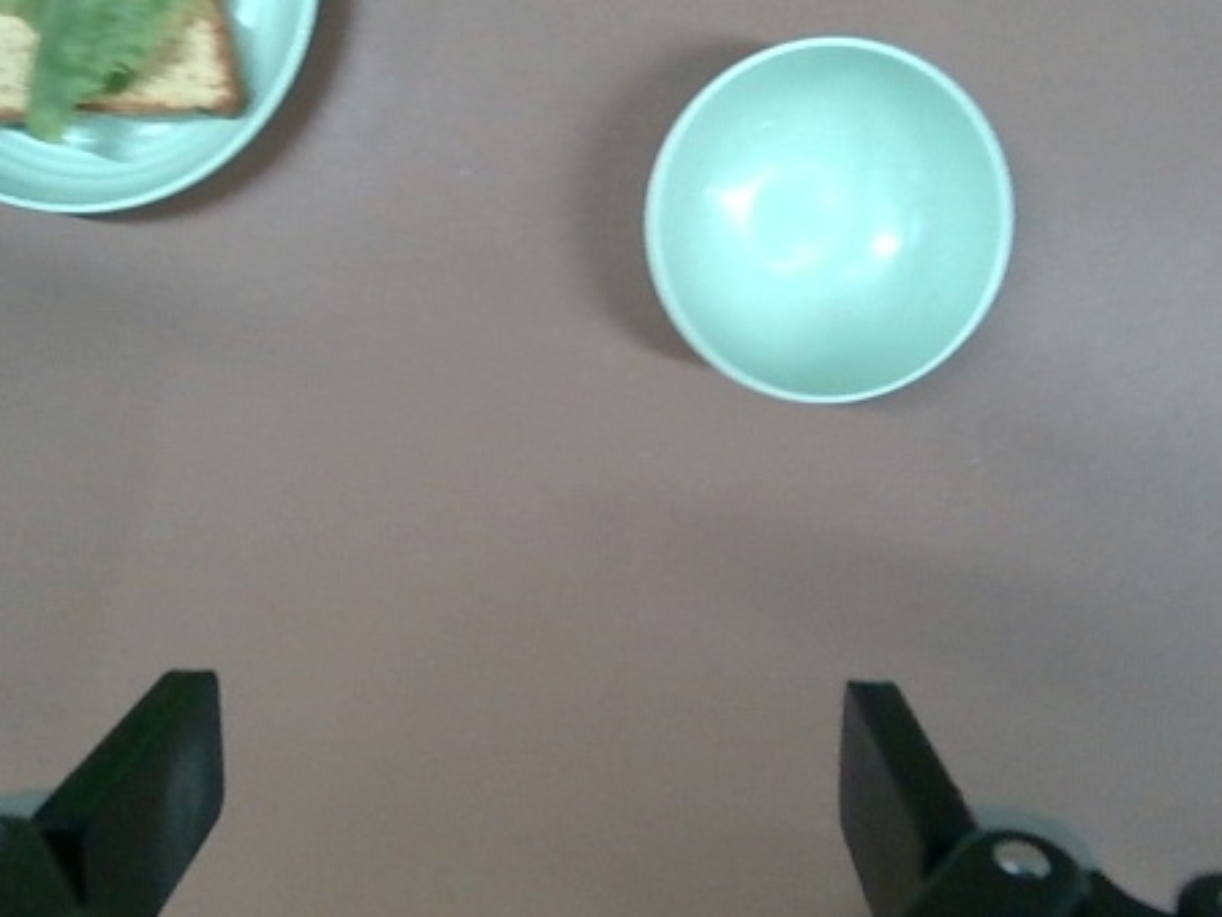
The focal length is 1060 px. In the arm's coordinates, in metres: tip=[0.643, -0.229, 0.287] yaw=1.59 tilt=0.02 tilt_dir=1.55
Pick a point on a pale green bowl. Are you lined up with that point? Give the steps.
Pale green bowl: pixel (828, 219)
Going straight down, the gripper lands at: (561, 422)
Error right in the picture ≈ 0.112 m
Error up in the picture ≈ 0.085 m
Picture right, in the arm's axes = (cos(yaw), sin(yaw)) = (cos(1.59), sin(1.59)) = (-0.019, 1.000)
Picture up, in the arm's axes = (-sin(yaw), cos(yaw)) = (-1.000, -0.019)
Move = error right × picture right + error up × picture up = 0.112 × (-0.019, 1.000) + 0.085 × (-1.000, -0.019) = (-0.087, 0.110) m
Goal = tip + move = (0.643, -0.229) + (-0.087, 0.110) = (0.556, -0.119) m
Length of the move = √((-0.087)² + 0.110²) = 0.140 m
Lined up (within 0.02 m)? 0.140 ≥ 0.02, so no
